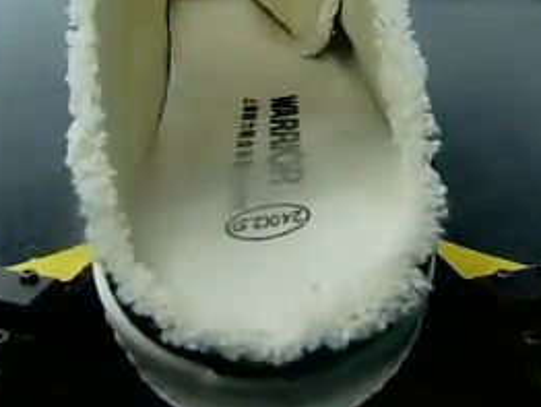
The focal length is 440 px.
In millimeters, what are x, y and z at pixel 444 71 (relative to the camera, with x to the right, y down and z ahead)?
(90, -64, 201)

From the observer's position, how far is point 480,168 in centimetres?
14.8

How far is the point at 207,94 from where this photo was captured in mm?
140

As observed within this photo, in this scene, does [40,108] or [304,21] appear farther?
[40,108]

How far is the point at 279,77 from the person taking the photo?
0.145 m

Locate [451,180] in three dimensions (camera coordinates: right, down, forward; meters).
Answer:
(0.064, -0.006, 0.145)

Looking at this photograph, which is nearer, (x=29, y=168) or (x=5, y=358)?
(x=5, y=358)

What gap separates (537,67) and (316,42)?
14.9 centimetres

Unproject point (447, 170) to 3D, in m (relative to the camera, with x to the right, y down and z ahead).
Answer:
(0.064, -0.010, 0.149)

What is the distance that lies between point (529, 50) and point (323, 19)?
0.536 ft

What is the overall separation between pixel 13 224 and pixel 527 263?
0.537 ft

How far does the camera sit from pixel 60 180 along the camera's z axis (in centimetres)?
14.3

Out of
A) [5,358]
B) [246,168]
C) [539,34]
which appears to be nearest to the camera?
[5,358]

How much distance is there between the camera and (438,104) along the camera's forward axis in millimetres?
179

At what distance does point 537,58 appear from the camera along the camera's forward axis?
210mm

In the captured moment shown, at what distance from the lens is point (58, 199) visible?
136 millimetres

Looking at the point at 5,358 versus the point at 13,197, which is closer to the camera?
the point at 5,358

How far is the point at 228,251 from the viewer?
0.085m

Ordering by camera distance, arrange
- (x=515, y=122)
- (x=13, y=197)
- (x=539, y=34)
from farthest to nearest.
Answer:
(x=539, y=34), (x=515, y=122), (x=13, y=197)

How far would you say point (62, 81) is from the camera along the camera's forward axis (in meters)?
0.193

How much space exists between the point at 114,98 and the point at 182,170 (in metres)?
0.028

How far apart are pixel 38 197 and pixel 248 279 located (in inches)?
3.84

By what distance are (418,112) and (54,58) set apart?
8.09 inches
